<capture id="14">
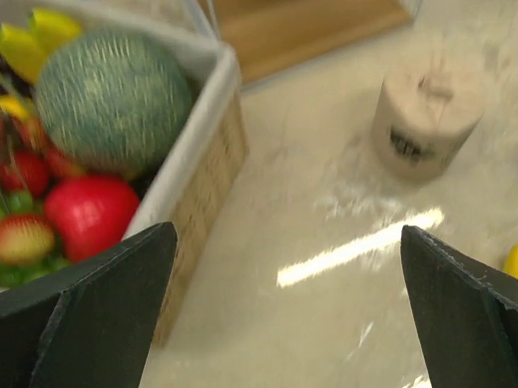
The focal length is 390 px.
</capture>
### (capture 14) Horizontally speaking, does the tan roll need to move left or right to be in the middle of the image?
left

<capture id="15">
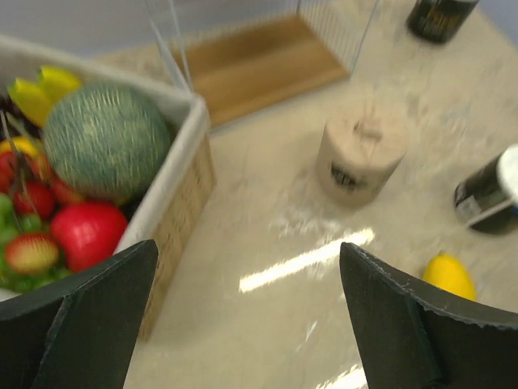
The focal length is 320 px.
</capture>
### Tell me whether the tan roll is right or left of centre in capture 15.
right

